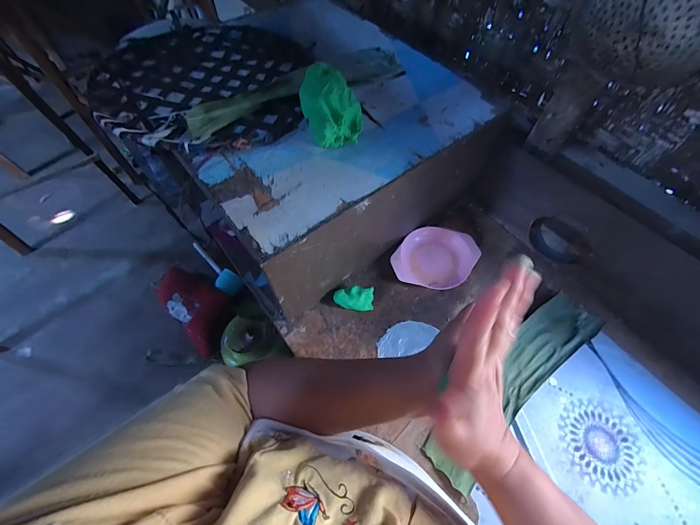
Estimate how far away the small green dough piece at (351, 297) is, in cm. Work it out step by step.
Endpoints: (332, 297), (373, 299)
Real size ≈ 8.1 cm
Size in pixels = √((373 − 332)² + (299 − 297)²) = 41 px
Focal length ≈ 300 px
Depth = focal length × real size ÷ size in pixels = 300 × 8.1 ÷ 41 = 59.3 cm
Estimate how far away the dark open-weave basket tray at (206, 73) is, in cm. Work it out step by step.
Endpoints: (88, 76), (312, 62)
Real size ≈ 41.2 cm
Size in pixels = √((312 − 88)² + (76 − 62)²) = 224 px
Depth = focal length × real size ÷ size in pixels = 300 × 41.2 ÷ 224 = 55.2 cm
